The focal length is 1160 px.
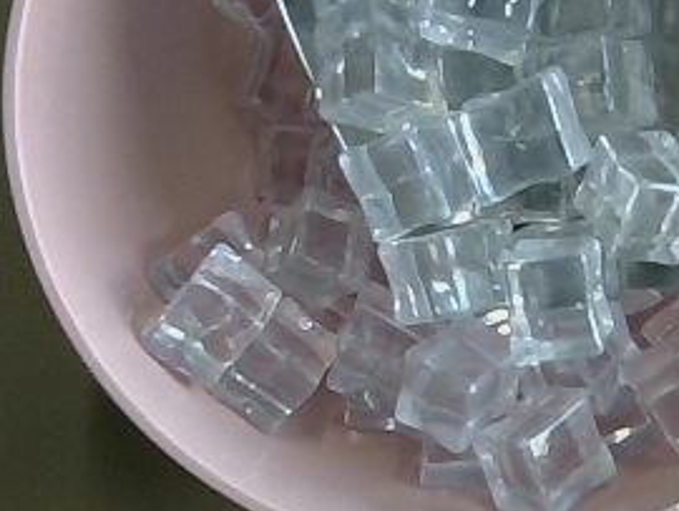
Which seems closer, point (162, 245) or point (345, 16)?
point (345, 16)

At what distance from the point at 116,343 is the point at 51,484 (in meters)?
0.101

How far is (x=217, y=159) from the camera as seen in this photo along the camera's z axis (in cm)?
33.3

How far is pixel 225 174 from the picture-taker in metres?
0.334

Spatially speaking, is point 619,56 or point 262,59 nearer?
point 619,56

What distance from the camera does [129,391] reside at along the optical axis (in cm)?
25.5

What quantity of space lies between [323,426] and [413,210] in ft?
0.236

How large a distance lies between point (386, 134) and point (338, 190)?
36 millimetres

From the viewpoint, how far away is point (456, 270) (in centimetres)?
26.3

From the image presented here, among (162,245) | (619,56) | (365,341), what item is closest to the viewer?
(619,56)

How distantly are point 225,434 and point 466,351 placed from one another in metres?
0.060

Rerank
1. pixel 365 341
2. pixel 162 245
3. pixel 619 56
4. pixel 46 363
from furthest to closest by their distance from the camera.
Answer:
pixel 46 363
pixel 162 245
pixel 365 341
pixel 619 56

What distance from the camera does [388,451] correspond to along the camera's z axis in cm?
30.3

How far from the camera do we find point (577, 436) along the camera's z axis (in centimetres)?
26.6

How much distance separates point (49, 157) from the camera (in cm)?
27.0

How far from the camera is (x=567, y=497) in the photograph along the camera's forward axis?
26.2 cm

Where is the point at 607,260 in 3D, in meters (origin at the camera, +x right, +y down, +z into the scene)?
(0.060, 0.001, 0.259)

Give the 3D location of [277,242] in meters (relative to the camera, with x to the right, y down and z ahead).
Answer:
(-0.015, -0.003, 0.300)

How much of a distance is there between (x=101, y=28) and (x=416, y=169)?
0.280ft

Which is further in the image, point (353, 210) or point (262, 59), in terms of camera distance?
point (262, 59)

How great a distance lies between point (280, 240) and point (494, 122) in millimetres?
69

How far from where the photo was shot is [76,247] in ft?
0.893

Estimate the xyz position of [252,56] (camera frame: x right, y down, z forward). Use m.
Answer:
(-0.023, -0.054, 0.328)
